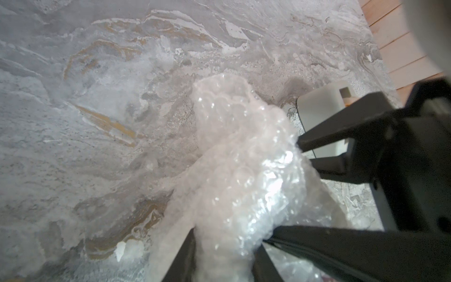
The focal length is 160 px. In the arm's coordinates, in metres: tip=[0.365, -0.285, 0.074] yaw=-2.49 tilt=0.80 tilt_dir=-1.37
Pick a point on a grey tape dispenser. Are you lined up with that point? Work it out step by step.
Grey tape dispenser: pixel (319, 109)
Spot straight below the gripper: (222, 233)
Offset right in the image ≈ 0.148 m
Offset up in the image ≈ 0.112 m
Image right, in the arm's axes = (cos(yaw), sin(yaw)) = (cos(-2.49), sin(-2.49)) = (-0.795, -0.606)
Image up, in the arm's axes = (-sin(yaw), cos(yaw)) = (0.606, -0.795)
Move = offset right × image right + offset up × image up = 0.148 × (-0.795, -0.606) + 0.112 × (0.606, -0.795) = (-0.050, -0.179) m
New position = tip + move = (0.365, -0.285) + (-0.050, -0.179) = (0.315, -0.464) m
Distance to move = √((-0.050)² + (-0.179)²) = 0.186 m
Lined up (within 0.02 m)? 0.186 ≥ 0.02, so no
